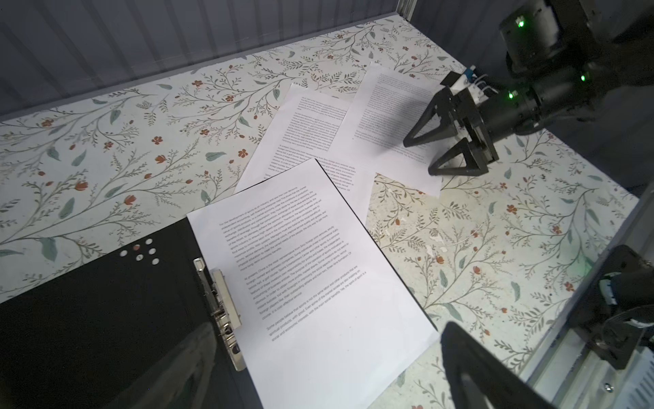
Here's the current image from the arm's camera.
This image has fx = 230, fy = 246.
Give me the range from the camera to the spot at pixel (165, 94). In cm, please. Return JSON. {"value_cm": 43.5}
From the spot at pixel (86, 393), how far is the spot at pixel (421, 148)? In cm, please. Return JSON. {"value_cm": 55.5}
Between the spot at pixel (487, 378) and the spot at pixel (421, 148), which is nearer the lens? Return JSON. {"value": "spot at pixel (487, 378)"}
